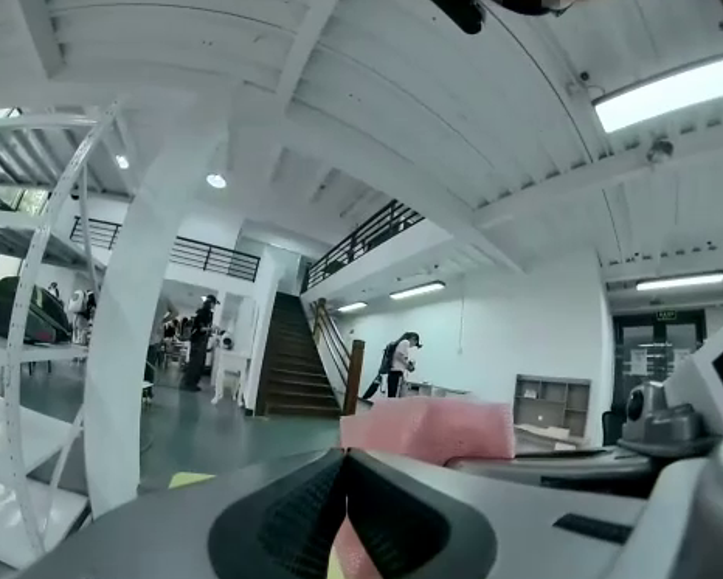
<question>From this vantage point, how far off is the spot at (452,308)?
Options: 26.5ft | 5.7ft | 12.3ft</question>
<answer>12.3ft</answer>
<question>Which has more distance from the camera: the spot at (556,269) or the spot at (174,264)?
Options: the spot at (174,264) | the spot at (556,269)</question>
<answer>the spot at (174,264)</answer>
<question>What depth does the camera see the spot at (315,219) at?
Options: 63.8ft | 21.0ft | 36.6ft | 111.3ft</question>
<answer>21.0ft</answer>
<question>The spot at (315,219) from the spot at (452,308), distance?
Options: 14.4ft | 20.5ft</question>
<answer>14.4ft</answer>
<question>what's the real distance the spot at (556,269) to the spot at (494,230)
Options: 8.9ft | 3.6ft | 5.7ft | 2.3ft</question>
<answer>3.6ft</answer>
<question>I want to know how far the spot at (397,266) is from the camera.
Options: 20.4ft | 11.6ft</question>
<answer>11.6ft</answer>
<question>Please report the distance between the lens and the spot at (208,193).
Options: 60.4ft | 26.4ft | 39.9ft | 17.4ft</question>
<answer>17.4ft</answer>
